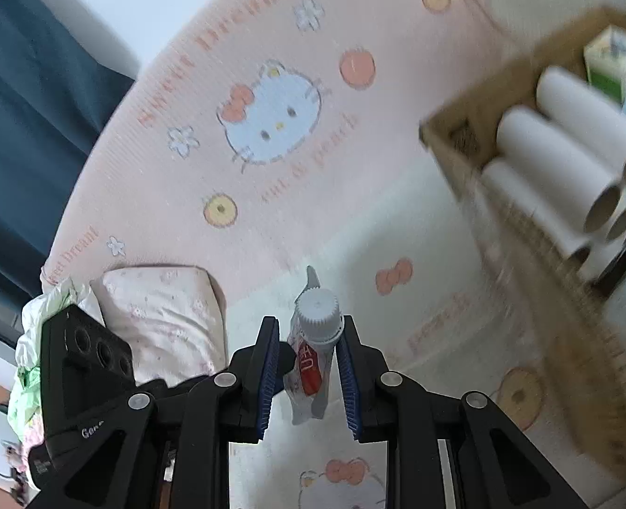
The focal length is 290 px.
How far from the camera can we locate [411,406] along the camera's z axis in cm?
6.7

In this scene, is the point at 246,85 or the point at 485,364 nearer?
the point at 485,364

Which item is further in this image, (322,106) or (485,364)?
(322,106)

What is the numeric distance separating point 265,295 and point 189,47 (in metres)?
0.503

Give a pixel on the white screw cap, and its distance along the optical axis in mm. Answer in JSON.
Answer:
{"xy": [316, 307], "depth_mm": 104}

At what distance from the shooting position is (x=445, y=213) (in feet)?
1.147

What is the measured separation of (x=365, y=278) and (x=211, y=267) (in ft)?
1.087

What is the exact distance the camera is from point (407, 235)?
15.25 inches

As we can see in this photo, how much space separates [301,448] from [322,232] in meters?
0.378

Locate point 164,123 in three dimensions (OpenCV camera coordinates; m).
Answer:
(-0.269, -0.238, 0.437)

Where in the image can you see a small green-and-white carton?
(613, 64)

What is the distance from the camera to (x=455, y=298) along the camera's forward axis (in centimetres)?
29.1

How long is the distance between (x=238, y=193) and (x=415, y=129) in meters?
0.353

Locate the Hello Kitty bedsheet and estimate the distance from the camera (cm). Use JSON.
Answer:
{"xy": [265, 120], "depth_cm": 47.8}

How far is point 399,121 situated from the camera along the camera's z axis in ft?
1.534

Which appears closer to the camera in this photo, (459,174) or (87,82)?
(459,174)

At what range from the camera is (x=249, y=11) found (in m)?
0.347

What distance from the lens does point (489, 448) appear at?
49 millimetres

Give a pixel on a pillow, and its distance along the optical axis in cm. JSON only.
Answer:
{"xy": [171, 312], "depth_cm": 50.3}

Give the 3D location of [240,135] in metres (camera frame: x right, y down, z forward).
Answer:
(-0.132, -0.217, 0.483)

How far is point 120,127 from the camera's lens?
411mm
